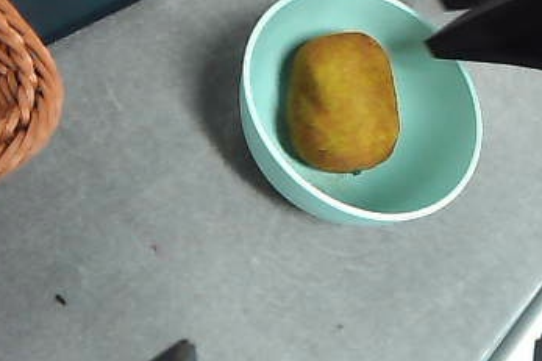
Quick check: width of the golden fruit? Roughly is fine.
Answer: Around 2 inches
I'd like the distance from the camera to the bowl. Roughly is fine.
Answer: Around 14 inches
